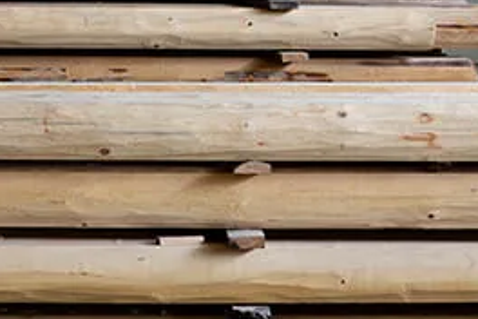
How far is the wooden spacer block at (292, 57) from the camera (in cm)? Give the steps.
Edge pixels: (279, 58), (309, 55)
Real size ~ 10.1 cm
Size in pixels = sqrt((309 - 279)**2 + (58 - 55)**2) = 30 px
Focal length ~ 1310 px
Depth = focal length * real size / size in pixels = 1310 * 10.1 / 30 = 441.0 cm
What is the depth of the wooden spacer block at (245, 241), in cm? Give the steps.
Edge pixels: (226, 239), (266, 239)
Real size ~ 8.9 cm
Size in pixels = 266 - 226 = 40 px
Depth = focal length * real size / size in pixels = 1310 * 8.9 / 40 = 291.5 cm
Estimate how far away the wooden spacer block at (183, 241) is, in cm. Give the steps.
Edge pixels: (155, 241), (204, 240)
Real size ~ 11.2 cm
Size in pixels = sqrt((204 - 155)**2 + (241 - 240)**2) = 49 px
Depth = focal length * real size / size in pixels = 1310 * 11.2 / 49 = 299.4 cm
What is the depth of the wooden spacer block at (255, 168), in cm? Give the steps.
Edge pixels: (233, 169), (272, 169)
Real size ~ 8.9 cm
Size in pixels = 272 - 233 = 39 px
Depth = focal length * real size / size in pixels = 1310 * 8.9 / 39 = 298.9 cm
